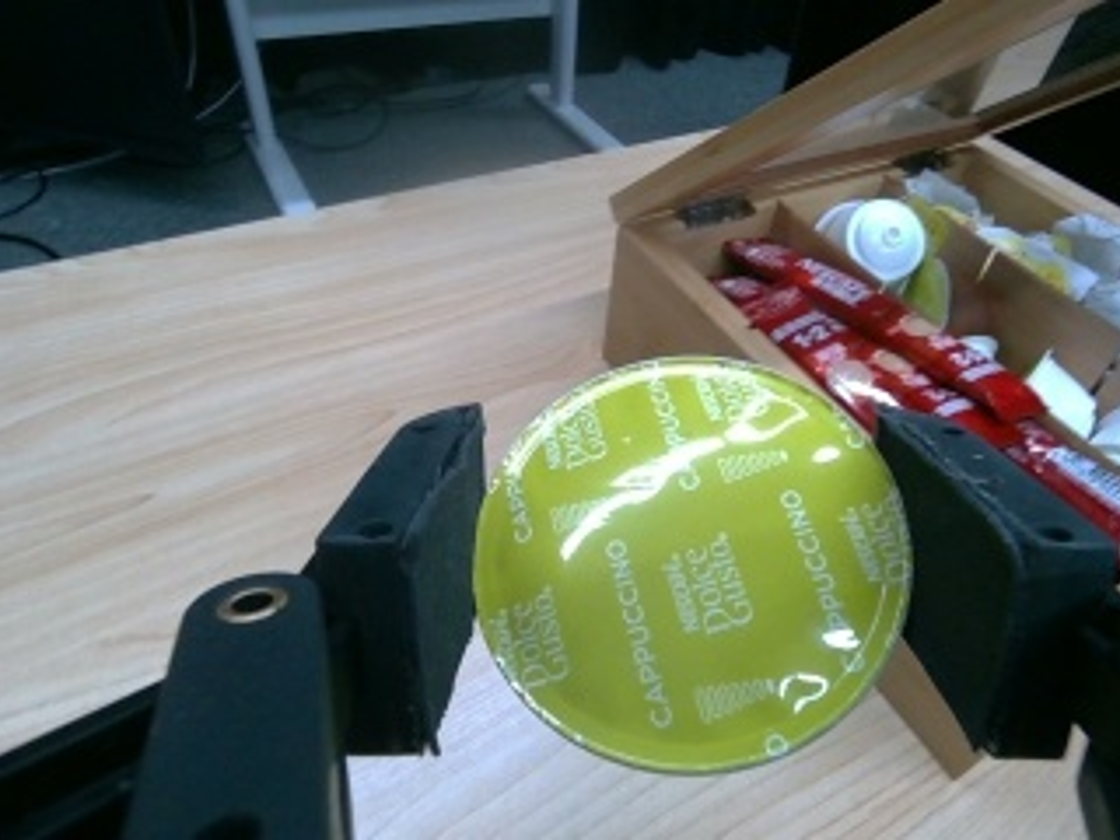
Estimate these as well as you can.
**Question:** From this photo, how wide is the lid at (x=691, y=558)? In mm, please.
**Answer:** 44 mm

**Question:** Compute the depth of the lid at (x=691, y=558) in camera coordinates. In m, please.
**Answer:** 0.077 m

